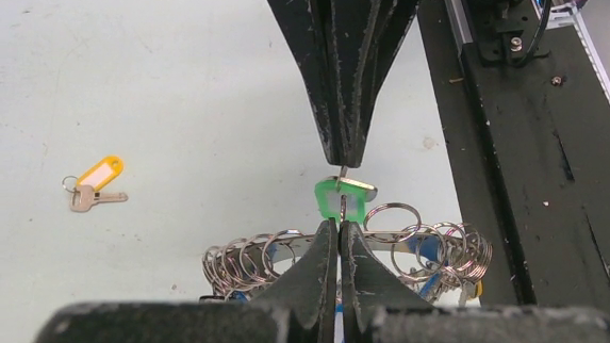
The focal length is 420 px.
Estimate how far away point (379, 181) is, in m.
0.379
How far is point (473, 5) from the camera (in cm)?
44.4
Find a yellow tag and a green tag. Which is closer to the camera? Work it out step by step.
Yellow tag: at (108, 167), depth ≈ 40.0 cm
Green tag: at (330, 189), depth ≈ 17.2 cm
Compare the depths: 17.2 < 40.0
Answer: green tag
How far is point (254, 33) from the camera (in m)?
0.463
